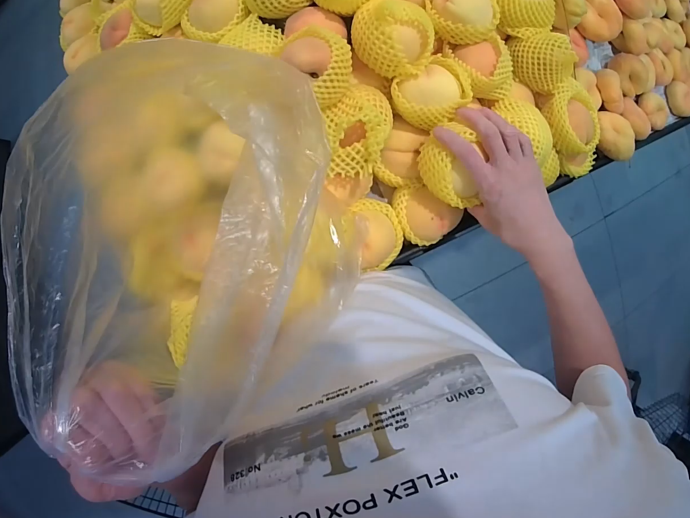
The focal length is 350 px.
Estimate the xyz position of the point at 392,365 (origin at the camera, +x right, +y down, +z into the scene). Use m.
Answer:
(0.035, 0.078, 0.248)

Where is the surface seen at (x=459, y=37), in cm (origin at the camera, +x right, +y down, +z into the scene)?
(12.7, -25.3, 32.3)

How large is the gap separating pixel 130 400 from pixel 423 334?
9.09 inches

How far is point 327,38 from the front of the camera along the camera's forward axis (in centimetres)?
28.3

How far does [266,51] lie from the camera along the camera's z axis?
31.6 cm

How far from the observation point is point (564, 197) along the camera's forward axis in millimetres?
1364

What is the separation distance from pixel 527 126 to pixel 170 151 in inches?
17.14

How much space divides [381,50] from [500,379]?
315mm

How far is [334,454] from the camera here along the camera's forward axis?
7.36 inches

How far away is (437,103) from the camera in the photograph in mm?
329

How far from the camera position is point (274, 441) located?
0.694ft

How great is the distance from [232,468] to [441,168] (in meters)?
0.332

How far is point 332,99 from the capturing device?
0.322 m

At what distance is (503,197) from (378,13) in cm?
22.3

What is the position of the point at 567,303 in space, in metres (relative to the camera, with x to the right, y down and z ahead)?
(0.227, 0.043, 0.303)

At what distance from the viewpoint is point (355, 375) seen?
0.824 ft

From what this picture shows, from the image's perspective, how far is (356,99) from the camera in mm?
332
